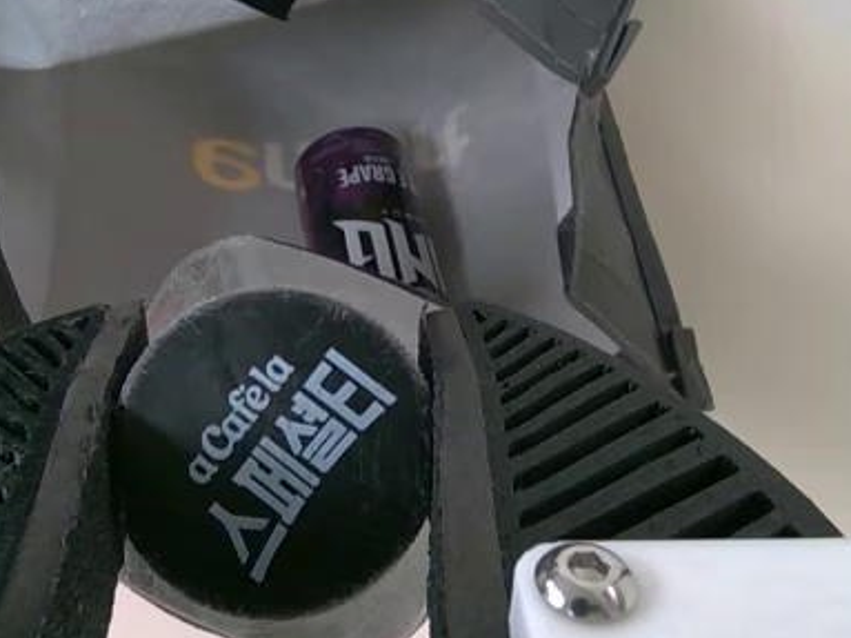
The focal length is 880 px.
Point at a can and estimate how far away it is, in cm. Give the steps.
Pixel: (361, 221)
Endpoints: (304, 234), (416, 206)
Size in the image = √((416 - 304)² + (234 - 206)²) = 115 px
Real size ≈ 5.0 cm
Distance from the camera = focal length × real size / size in the image = 880 × 5.0 / 115 = 38.3 cm
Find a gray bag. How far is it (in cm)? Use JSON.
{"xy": [101, 116], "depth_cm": 42.4}
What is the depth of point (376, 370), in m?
0.101
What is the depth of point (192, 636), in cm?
36.7
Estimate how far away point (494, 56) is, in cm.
48.2
